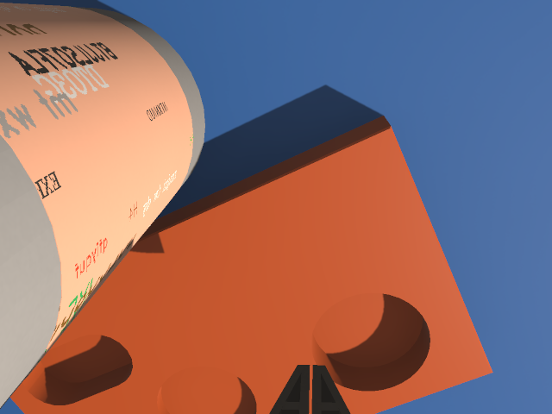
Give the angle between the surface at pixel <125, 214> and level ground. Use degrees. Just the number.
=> 90
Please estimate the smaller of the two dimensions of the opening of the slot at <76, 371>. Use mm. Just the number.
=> 22
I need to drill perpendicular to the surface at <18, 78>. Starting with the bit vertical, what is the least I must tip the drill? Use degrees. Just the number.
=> 90
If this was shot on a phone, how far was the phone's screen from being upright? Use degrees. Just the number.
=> 68
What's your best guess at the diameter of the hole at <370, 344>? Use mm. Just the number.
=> 38
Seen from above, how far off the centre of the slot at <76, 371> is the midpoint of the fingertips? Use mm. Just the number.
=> 83
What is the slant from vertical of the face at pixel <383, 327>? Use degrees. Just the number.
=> 90
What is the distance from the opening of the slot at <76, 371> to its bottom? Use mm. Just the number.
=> 11
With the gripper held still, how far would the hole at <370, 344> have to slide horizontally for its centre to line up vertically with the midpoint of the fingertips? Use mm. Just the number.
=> 26
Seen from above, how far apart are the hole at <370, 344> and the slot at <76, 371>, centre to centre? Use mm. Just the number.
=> 97
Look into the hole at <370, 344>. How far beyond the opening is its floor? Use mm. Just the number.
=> 12
